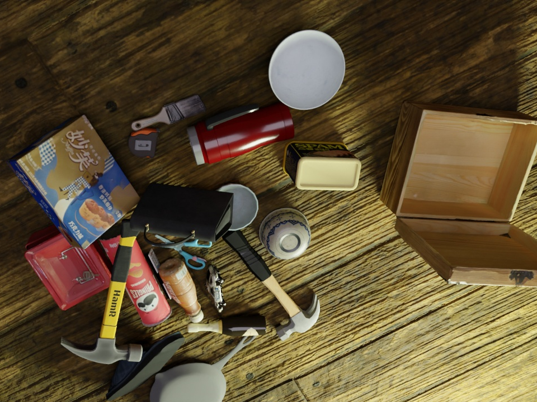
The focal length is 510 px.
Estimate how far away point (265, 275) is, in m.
1.161
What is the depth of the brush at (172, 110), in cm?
99.9
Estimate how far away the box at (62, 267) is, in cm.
107.3
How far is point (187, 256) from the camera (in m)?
1.120
